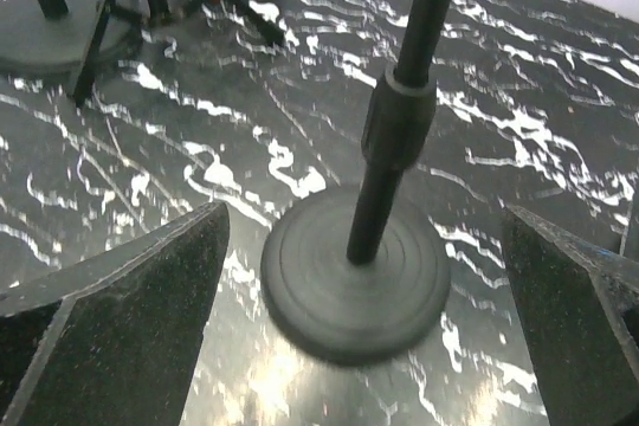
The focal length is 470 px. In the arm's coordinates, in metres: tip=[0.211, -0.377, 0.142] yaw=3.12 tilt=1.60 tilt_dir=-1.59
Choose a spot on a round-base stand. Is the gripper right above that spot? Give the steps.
Round-base stand: at (350, 315)
Where the gripper would land: (329, 347)
Error right in the picture ≈ 0.010 m
Error up in the picture ≈ 0.015 m
Picture right, in the arm's axes = (cos(yaw), sin(yaw)) = (cos(3.12), sin(3.12)) = (-1.000, 0.022)
Picture up, in the arm's axes = (-sin(yaw), cos(yaw)) = (-0.022, -1.000)
Move = error right · picture right + error up · picture up = 0.010 · (-1.000, 0.022) + 0.015 · (-0.022, -1.000) = (-0.010, -0.015) m
Target = tip + move = (0.211, -0.377) + (-0.010, -0.015) = (0.201, -0.392) m
Length of the move = √((-0.010)² + (-0.015)²) = 0.018 m
Lined up (within 0.02 m)? 0.018 < 0.02, so yes
